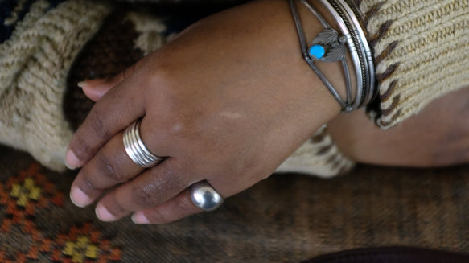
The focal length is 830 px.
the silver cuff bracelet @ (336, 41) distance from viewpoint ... 14.4 inches.
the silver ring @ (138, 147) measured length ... 0.8 inches.
